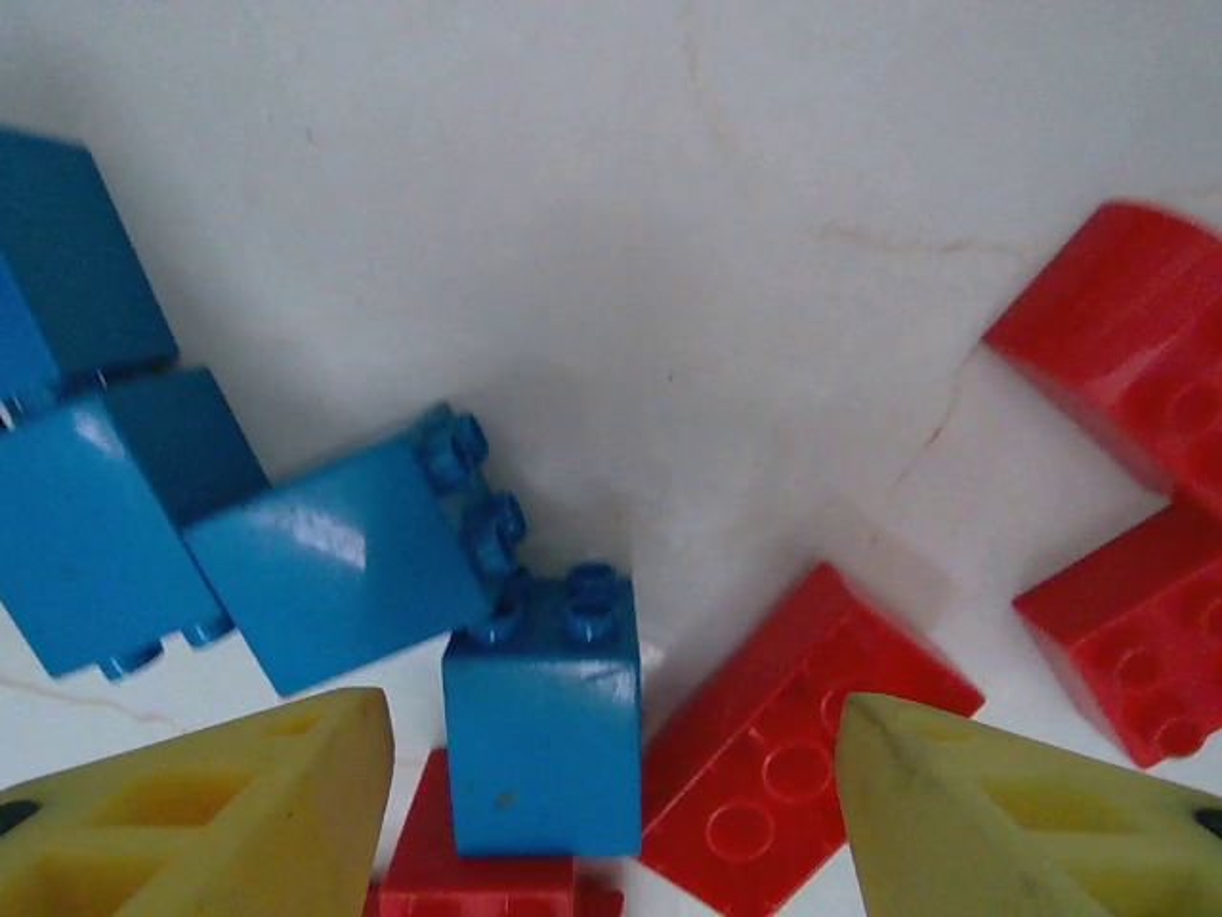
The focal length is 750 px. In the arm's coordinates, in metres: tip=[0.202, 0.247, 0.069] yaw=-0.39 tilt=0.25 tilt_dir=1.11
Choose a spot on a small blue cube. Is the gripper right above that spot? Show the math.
Small blue cube: pixel (545, 746)
Going straight down, the gripper lands at: (614, 628)
Offset right in the picture ≈ -0.012 m
Offset up in the picture ≈ -0.019 m
Picture right, in the arm's axes = (cos(yaw), sin(yaw)) = (cos(-0.39), sin(-0.39)) = (0.925, -0.380)
Picture up, in the arm's axes = (-sin(yaw), cos(yaw)) = (0.380, 0.925)
Move = offset right × picture right + offset up × picture up = -0.012 × (0.925, -0.380) + (-0.019) × (0.380, 0.925) = (-0.018, -0.013) m
New position = tip + move = (0.202, 0.247) + (-0.018, -0.013) = (0.184, 0.234) m
Length of the move = √((-0.018)² + (-0.013)²) = 0.022 m
Lined up (within 0.02 m)? 0.022 ≥ 0.02, so no
